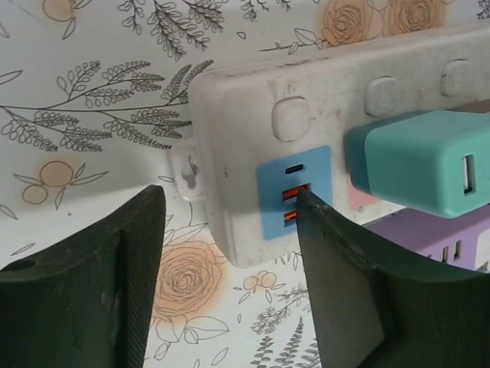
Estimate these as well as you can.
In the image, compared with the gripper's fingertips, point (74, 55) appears higher.
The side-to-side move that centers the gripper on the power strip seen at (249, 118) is 0.7 centimetres to the right.
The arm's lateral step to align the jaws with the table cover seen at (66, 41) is 5.8 centimetres to the left.
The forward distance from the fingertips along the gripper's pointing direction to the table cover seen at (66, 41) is 3.1 centimetres.
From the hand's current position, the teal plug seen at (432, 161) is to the right.
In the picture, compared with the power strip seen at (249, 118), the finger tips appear lower.
